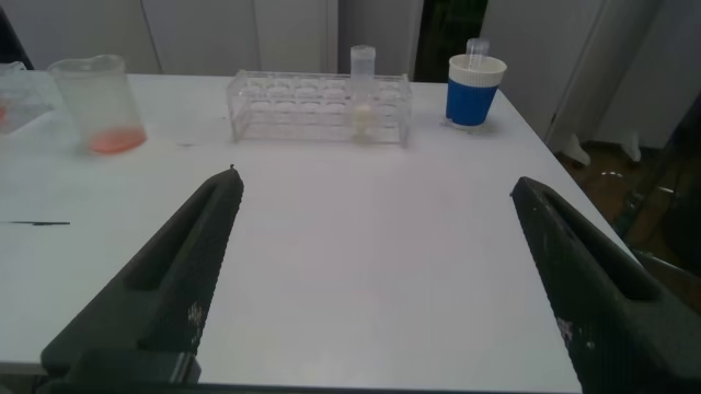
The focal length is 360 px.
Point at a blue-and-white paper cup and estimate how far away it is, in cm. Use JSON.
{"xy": [473, 83], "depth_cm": 48.0}
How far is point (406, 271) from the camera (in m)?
0.321
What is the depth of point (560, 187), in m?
0.422
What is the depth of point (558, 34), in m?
1.368
